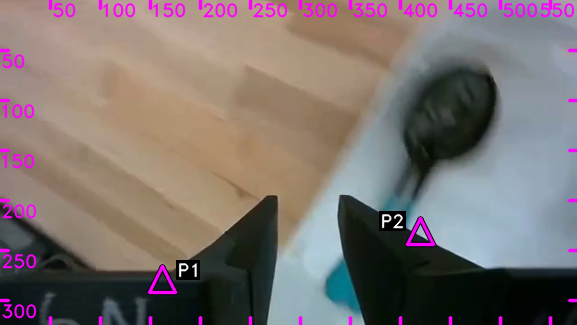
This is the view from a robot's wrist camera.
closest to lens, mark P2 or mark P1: Mark P1.
